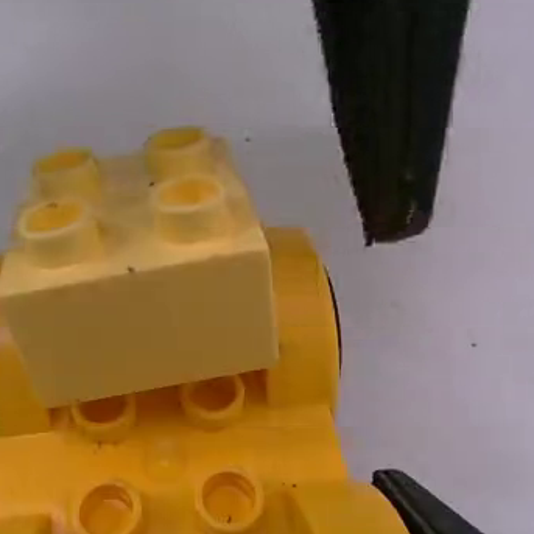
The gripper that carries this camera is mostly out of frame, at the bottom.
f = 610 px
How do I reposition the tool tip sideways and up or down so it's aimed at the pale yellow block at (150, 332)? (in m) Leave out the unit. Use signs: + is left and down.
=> (0.005, -0.032)
